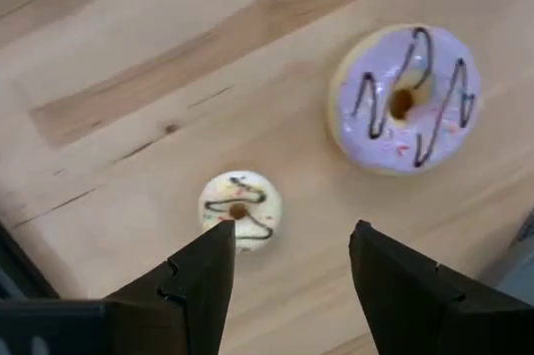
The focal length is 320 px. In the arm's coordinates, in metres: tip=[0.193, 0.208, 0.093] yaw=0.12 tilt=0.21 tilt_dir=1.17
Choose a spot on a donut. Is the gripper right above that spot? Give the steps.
Donut: pixel (407, 81)
Going straight down, the gripper lands at: (271, 191)
Gap right in the image ≈ 0.067 m
Gap up in the image ≈ 0.060 m
Image right, in the arm's axes = (cos(yaw), sin(yaw)) = (cos(0.12), sin(0.12)) = (0.993, 0.120)
Image up, in the arm's axes = (-sin(yaw), cos(yaw)) = (-0.120, 0.993)
Move = gap right * image right + gap up * image up = 0.067 * (0.993, 0.120) + 0.060 * (-0.120, 0.993) = (0.059, 0.068) m
Goal = tip + move = (0.193, 0.208) + (0.059, 0.068) = (0.252, 0.276) m
Length of the move = sqrt(0.059^2 + 0.068^2) = 0.090 m
Lined up (within 0.02 m)? 0.090 >= 0.02, so no
